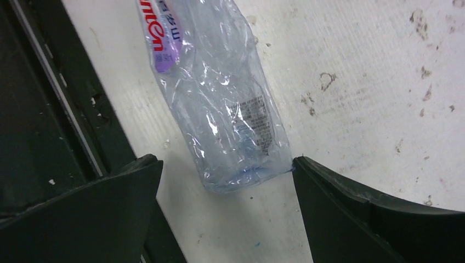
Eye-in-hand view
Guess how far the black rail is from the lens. Approx. 16.6cm.
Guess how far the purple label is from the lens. Approx. 14.3cm.
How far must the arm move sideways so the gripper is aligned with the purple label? Left by 3.6cm.
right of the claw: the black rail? No.
